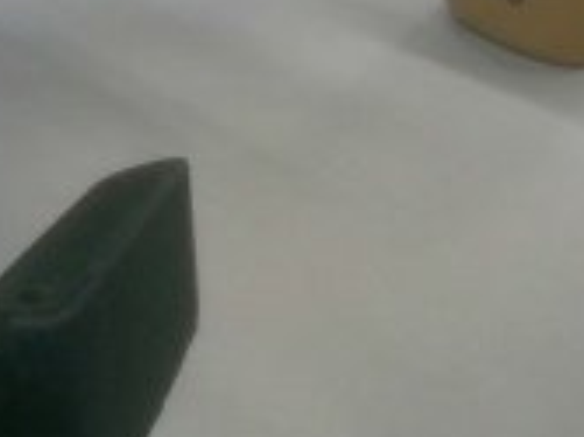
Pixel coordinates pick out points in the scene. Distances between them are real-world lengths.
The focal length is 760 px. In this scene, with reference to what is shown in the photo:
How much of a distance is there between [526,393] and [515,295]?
0.030 m

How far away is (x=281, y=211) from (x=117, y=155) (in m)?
0.069

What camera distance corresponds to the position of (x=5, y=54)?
334 mm

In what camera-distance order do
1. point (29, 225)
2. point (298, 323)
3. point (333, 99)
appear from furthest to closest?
point (333, 99) > point (29, 225) > point (298, 323)

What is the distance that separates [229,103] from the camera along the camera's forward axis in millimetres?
287

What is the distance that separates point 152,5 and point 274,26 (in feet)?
0.211

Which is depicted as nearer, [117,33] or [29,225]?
[29,225]

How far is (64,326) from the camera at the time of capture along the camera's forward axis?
0.069 meters

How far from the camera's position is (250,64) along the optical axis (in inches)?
11.93

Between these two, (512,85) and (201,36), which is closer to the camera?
(512,85)

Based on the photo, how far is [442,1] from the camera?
1.042 ft

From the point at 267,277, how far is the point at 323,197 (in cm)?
3.5

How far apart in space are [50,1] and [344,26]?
146mm

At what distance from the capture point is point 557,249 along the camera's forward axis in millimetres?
211

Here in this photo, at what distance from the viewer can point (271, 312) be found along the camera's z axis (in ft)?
0.700

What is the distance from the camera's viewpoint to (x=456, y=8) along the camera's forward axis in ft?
0.954

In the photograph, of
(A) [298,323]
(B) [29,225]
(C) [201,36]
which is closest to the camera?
(A) [298,323]

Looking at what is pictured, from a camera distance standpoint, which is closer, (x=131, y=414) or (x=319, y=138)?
(x=131, y=414)

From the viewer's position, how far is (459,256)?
216 mm

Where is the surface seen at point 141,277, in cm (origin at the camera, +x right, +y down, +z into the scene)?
(-1.6, 0.6, 8.4)

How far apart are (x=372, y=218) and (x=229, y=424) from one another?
0.075 meters

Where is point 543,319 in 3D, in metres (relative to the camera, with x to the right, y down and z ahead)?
(0.066, 0.027, 0.196)

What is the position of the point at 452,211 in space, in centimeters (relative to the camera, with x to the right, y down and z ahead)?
(4.9, -0.2, 22.9)
